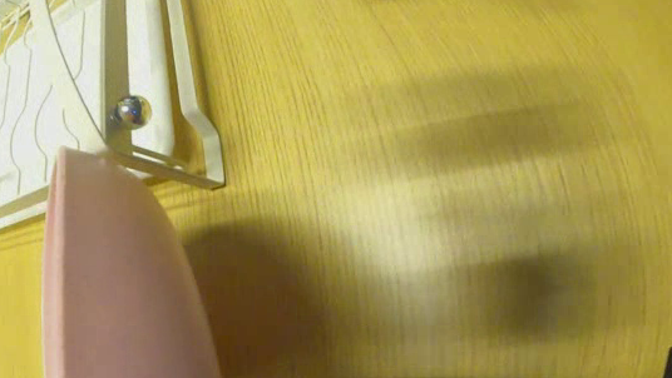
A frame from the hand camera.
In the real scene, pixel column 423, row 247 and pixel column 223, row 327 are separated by 11.4 cm, point to point.
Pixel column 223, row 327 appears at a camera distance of 20.1 cm.
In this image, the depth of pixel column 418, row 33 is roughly 21.3 cm.
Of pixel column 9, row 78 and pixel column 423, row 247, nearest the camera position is pixel column 423, row 247.
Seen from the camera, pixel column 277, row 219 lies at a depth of 21.0 cm.
